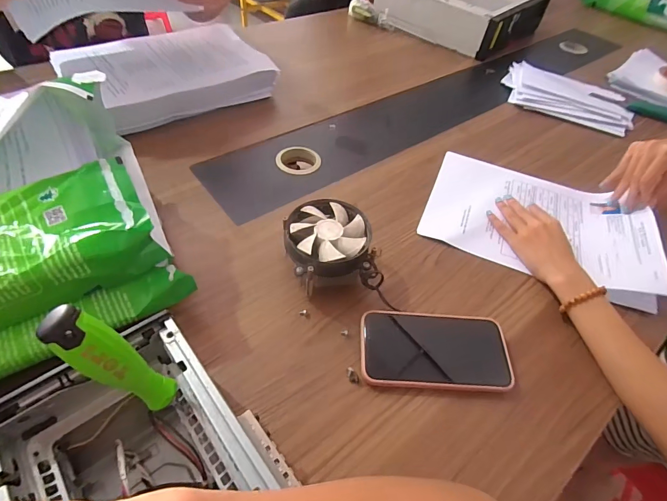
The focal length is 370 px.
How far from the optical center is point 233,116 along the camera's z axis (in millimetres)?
672

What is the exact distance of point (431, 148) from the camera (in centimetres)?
64.8

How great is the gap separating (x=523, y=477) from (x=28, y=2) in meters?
0.871

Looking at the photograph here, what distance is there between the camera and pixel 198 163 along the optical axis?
1.884 feet

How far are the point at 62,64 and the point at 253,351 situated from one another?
0.606 metres

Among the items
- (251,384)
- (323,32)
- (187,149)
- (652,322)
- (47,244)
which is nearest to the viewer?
(47,244)

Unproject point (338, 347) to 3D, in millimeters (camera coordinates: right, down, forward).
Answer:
(5, 102, 391)

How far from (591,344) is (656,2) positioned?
1623mm

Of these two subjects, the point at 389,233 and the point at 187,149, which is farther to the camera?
the point at 187,149

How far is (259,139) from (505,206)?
414 mm

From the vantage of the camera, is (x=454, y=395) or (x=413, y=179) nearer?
(x=454, y=395)

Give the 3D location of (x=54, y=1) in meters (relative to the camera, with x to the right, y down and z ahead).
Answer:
(-0.431, -0.383, 0.572)

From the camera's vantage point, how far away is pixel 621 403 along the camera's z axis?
0.372 m

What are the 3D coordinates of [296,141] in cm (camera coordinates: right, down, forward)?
(-6.5, -19.0, 64.8)

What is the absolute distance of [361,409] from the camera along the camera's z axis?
35.1cm

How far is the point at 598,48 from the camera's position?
3.523 ft

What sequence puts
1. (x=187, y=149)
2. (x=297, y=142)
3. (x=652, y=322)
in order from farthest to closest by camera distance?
(x=297, y=142) → (x=187, y=149) → (x=652, y=322)

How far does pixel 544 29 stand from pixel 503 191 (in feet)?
2.962

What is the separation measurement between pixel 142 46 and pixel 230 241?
477mm

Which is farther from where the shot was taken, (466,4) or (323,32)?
(323,32)

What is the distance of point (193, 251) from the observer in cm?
45.7

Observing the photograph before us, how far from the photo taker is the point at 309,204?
1.437 ft

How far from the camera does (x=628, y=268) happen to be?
0.464 meters
